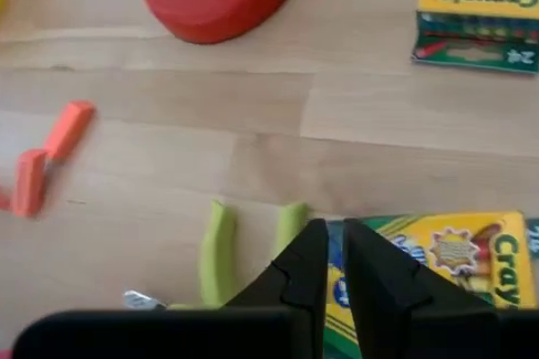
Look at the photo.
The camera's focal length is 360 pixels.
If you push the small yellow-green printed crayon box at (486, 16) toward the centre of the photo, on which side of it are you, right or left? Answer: right
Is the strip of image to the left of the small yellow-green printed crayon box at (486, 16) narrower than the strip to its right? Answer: no
